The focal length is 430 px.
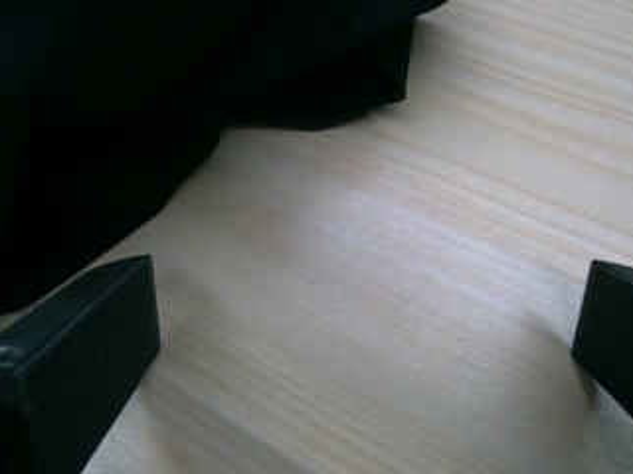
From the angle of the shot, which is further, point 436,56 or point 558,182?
point 436,56

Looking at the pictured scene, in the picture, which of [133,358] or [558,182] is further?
[558,182]

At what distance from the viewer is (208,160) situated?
0.125 meters

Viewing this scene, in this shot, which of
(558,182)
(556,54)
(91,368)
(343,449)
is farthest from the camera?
(556,54)

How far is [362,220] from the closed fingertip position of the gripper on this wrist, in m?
0.011

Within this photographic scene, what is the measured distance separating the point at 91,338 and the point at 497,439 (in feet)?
0.262

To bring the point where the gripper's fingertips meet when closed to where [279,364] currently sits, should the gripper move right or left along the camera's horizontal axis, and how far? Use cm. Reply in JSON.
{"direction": "left", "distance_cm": 1.8}

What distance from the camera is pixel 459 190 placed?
116 mm

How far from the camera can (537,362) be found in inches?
3.76

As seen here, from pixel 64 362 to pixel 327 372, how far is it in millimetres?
54

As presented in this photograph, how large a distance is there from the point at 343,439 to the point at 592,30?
6.09 inches

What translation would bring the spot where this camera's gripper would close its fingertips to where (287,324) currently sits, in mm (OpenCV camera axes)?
(-17, 14, -12)

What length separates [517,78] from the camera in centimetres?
13.5

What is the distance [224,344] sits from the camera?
9.9 cm

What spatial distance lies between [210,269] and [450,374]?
6.1 cm

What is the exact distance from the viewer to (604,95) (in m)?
0.132

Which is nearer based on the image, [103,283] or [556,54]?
[103,283]

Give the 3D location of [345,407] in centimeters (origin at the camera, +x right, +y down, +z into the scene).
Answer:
(0.6, 3.7, 9.2)

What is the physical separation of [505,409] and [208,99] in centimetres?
11.7

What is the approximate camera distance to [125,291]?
0.073m

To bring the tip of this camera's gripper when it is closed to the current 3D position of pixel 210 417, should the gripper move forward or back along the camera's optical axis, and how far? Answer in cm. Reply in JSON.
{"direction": "back", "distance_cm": 2.1}

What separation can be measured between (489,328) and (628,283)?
0.034m

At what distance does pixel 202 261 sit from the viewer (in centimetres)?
10.8

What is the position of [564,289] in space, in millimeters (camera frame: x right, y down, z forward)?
(60, 13, 103)

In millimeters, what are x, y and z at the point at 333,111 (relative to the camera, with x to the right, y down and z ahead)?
(5, -38, 130)

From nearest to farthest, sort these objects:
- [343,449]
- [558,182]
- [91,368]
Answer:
[91,368]
[343,449]
[558,182]

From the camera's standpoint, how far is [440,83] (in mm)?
134
